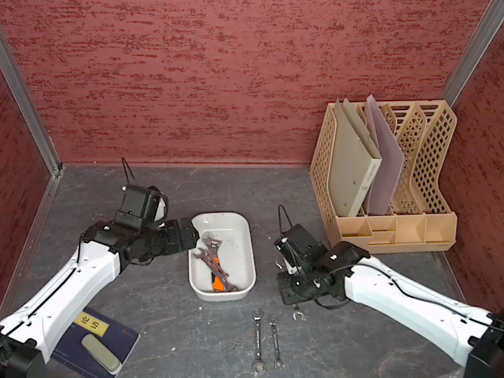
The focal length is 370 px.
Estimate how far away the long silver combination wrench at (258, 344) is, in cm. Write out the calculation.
Edge pixels: (258, 313), (258, 376)
True size: about 14.1 cm
Size in the image = 376 - 313 = 63 px
Depth = focal length * true size / size in the image = 370 * 14.1 / 63 = 82.8 cm
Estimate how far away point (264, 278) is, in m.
0.97
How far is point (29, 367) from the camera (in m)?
0.40
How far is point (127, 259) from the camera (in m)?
0.60
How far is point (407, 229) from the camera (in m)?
1.05
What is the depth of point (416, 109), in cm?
101.1
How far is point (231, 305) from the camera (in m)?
0.93
